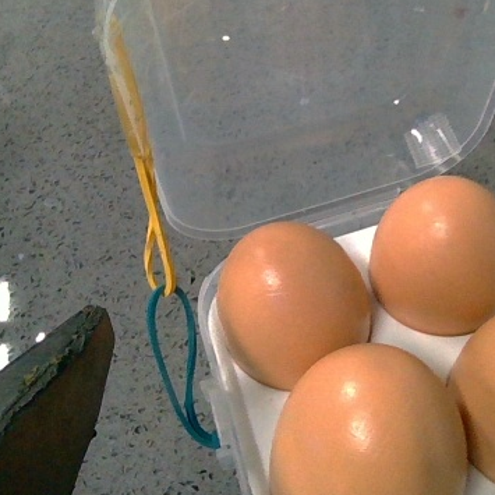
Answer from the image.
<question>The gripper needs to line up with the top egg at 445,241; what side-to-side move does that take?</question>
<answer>Approximately 3.4cm right.</answer>
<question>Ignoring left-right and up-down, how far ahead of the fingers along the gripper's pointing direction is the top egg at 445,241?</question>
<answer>That'd be 4.4cm.</answer>
